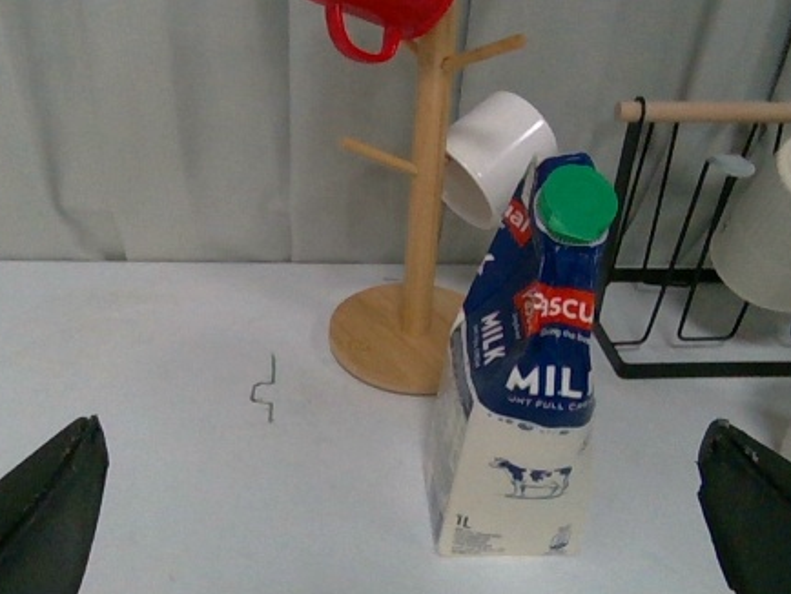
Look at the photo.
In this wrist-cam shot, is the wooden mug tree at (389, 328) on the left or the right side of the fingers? right
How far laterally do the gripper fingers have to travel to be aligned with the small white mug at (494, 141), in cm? 10cm to the right
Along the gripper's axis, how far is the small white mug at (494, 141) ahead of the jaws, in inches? 14in
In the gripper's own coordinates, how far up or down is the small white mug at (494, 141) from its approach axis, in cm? 9cm down
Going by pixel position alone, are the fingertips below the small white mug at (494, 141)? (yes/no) yes
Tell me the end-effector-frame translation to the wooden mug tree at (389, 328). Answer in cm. 4cm to the right, 23cm down, 36cm forward
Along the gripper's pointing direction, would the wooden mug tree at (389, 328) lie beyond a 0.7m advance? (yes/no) no
